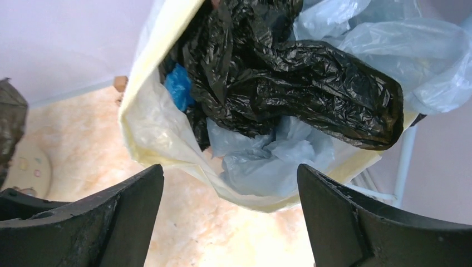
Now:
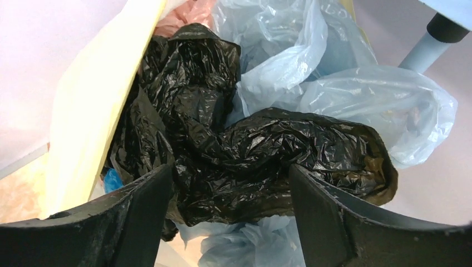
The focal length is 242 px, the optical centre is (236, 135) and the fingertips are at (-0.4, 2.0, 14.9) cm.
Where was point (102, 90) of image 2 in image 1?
out of view
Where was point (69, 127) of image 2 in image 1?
out of view
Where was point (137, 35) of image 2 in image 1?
out of view
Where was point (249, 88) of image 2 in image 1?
[304, 24]
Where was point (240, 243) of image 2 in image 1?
[260, 156]
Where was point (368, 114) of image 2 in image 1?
[404, 55]
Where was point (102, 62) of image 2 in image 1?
out of view
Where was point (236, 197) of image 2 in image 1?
[267, 98]
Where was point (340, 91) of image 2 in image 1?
[383, 33]
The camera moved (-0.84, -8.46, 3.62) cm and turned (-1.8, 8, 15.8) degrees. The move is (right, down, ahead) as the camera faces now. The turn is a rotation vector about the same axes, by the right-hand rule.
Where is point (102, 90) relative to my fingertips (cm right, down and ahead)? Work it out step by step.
Match in image 1: out of view, so can't triangulate
Depth ≈ 13.0 cm
Right of the camera = (x - centre x) × depth / focal length = (102 - 236) × 13.0 / 242 = -7.2 cm
Down from the camera = (y - centre y) × depth / focal length = (90 - 135) × 13.0 / 242 = -2.4 cm
From the fingertips = (right, down, depth) - fingertips = (-7.2, -2.4, 13.0) - (-0.4, 2.0, 14.9) = (-6.8, -4.4, -1.9) cm
Would the fingertips close on that exact spot? no
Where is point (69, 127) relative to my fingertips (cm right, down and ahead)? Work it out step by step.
Match in image 1: out of view, so can't triangulate
Depth ≈ 13.0 cm
Right of the camera = (x - centre x) × depth / focal length = (69 - 236) × 13.0 / 242 = -9.0 cm
Down from the camera = (y - centre y) × depth / focal length = (127 - 135) × 13.0 / 242 = -0.4 cm
From the fingertips = (right, down, depth) - fingertips = (-9.0, -0.4, 13.0) - (-0.4, 2.0, 14.9) = (-8.6, -2.4, -1.9) cm
Would the fingertips close on that exact spot? no
